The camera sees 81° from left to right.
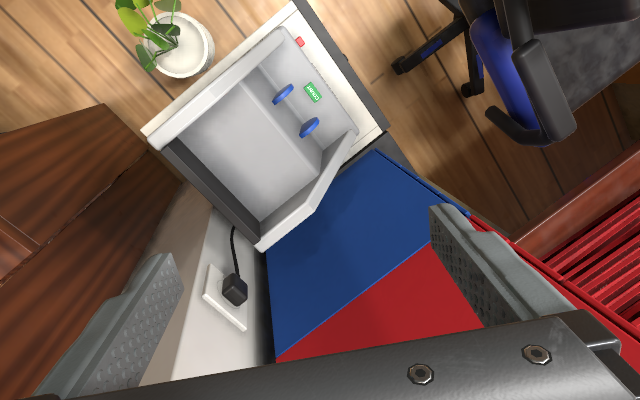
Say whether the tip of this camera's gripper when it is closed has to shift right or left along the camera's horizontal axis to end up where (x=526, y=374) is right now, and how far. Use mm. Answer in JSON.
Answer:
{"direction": "right", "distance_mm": 42}

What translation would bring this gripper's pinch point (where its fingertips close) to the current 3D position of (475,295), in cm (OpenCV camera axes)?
(5.7, 0.9, -4.4)

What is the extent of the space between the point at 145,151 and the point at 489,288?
134.2 centimetres

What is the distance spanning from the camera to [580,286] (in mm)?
627

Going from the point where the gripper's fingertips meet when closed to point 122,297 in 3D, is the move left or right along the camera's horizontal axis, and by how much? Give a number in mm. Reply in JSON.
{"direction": "left", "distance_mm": 62}

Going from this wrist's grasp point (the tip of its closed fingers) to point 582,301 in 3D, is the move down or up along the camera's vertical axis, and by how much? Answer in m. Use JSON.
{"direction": "down", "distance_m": 0.059}

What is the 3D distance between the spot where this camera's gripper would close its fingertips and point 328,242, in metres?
0.440

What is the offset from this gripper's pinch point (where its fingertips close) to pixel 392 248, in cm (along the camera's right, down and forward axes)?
(10.1, 4.2, 32.1)

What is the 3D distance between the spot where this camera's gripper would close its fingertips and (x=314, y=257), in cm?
43.5

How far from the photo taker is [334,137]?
2.337 feet

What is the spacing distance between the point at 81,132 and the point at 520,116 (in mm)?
1074

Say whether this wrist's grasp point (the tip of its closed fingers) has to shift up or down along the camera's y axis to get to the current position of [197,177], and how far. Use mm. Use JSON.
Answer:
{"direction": "up", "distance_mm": 53}

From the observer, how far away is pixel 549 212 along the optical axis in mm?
689

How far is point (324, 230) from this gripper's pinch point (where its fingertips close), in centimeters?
47.7

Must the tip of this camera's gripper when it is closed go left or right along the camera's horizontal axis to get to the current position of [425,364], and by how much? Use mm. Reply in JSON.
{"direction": "right", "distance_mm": 27}

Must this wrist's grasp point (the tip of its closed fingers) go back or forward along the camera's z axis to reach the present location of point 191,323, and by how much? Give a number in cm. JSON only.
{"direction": "forward", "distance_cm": 27.9}

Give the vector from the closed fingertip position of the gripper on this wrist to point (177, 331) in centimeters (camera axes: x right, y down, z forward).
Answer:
(-15.7, 13.0, 26.7)

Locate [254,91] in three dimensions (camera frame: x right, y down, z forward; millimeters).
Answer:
(-100, -166, 572)

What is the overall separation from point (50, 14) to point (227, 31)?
0.502 metres

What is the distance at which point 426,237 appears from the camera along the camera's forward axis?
0.458m
